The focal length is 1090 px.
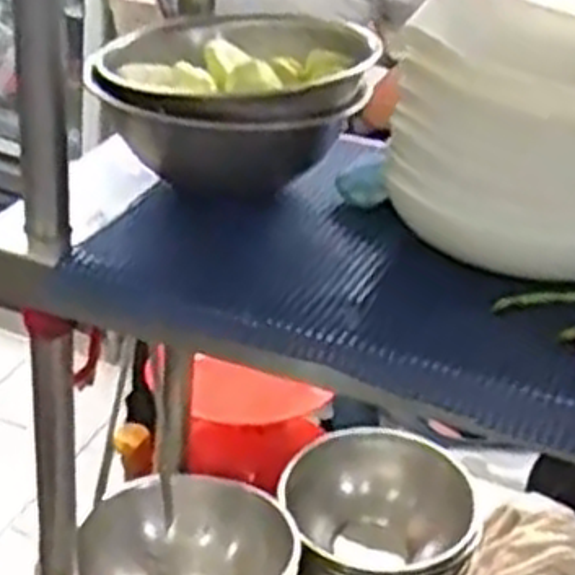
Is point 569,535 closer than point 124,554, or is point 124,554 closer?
point 124,554

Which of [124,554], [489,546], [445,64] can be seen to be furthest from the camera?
[489,546]

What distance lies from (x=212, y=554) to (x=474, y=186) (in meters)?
0.412

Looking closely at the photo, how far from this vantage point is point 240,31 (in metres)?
0.660

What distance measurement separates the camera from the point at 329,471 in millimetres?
874

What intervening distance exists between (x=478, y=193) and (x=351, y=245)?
0.265 feet

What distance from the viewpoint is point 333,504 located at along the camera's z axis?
2.878ft

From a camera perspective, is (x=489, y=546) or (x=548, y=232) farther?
(x=489, y=546)

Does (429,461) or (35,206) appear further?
(429,461)

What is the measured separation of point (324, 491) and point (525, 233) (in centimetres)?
37.6

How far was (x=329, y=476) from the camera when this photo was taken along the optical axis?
87.4 centimetres

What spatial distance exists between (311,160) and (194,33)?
0.110 m

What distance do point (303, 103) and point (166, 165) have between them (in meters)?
0.087

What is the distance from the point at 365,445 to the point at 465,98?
16.28 inches

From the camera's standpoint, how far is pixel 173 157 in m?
0.617

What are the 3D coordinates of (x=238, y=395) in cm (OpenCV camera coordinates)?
(-4.1, 9.0, 91.6)

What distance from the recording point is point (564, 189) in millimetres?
545

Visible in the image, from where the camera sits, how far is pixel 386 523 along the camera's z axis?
88.1 centimetres

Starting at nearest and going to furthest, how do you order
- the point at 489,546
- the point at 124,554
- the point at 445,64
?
1. the point at 445,64
2. the point at 124,554
3. the point at 489,546

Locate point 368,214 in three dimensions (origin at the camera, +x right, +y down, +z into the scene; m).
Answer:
(0.045, -0.040, 0.619)

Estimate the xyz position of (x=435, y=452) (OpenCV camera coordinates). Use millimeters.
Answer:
(119, 132, 873)

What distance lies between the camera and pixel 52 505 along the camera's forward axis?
27.08 inches

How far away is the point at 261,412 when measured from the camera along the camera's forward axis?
3.019ft
